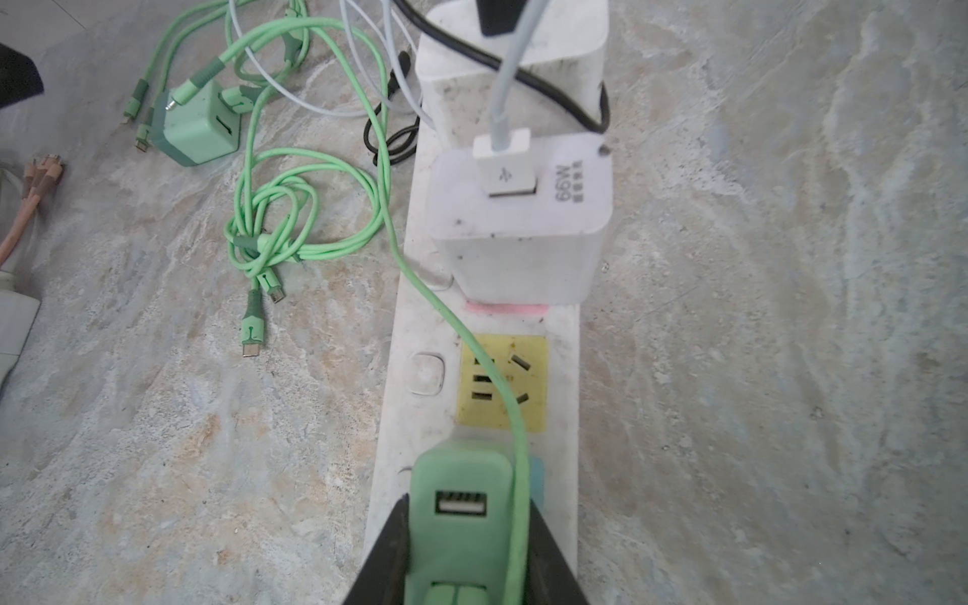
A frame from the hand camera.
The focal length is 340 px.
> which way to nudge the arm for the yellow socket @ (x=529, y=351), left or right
right
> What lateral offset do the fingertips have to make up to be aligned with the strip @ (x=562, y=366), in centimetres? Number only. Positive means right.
3.8
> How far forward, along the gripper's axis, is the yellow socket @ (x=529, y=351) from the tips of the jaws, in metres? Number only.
0.052
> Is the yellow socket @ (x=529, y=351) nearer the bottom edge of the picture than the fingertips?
no
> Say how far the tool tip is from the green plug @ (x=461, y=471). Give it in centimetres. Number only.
1.9
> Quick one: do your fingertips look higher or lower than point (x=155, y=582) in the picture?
higher
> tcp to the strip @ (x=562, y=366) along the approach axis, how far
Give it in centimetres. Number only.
4.7
